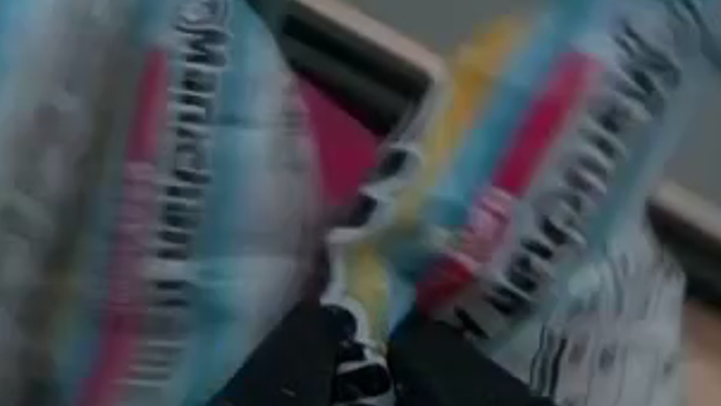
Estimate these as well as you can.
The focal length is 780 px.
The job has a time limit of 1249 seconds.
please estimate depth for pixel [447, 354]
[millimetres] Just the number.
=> 86
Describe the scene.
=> A blurry close-up shows shiny, crinkled packets in light blue, white and pink, with Maruchan lettering. Dark gripper fingers reach in from the bottom. Behind the packets are a dark, pale-edged frame, a deep pink patch and a grey surface.
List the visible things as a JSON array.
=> ["Maruchan packets", "dark gripper fingers", "dark frame with pale edge", "deep pink patch", "grey surface"]
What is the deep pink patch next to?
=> It is next to the left packet, just to its right.
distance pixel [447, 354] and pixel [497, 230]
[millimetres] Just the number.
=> 19
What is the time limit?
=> 1249 seconds
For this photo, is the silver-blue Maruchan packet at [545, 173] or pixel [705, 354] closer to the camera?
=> silver-blue Maruchan packet at [545, 173]
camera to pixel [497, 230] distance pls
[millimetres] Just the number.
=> 98
